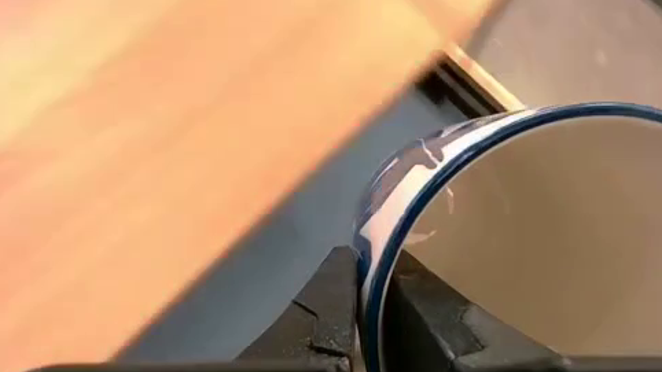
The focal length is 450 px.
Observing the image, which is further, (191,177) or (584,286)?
(191,177)

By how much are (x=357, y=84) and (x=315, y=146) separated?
4.1 centimetres

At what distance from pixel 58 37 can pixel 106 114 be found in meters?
0.055

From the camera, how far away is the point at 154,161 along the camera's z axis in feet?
0.757

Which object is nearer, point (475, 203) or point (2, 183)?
point (475, 203)

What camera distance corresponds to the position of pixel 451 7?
249 millimetres

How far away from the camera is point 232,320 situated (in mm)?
347

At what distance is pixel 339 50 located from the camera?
244 millimetres

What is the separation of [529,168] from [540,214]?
0.63 inches

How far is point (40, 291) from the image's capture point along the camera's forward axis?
8.46 inches

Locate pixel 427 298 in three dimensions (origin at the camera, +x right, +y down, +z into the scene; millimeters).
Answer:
(17, 19, 76)

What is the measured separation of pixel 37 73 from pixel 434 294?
255 millimetres

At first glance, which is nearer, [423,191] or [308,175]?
[423,191]

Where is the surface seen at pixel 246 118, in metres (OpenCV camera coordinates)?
(-0.044, -0.035, 0.236)

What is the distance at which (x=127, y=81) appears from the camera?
241 millimetres

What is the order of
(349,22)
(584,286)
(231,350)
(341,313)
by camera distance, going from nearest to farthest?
(341,313), (584,286), (349,22), (231,350)

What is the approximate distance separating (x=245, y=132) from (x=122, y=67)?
0.077 meters

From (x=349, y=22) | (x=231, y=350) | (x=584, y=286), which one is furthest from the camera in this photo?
(x=231, y=350)

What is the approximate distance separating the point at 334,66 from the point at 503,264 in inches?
5.59

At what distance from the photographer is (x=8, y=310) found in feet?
0.697

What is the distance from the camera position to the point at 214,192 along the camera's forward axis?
0.742ft

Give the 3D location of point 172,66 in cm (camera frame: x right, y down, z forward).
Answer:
(-8.5, -6.4, 24.3)

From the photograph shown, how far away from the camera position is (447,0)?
9.86 inches
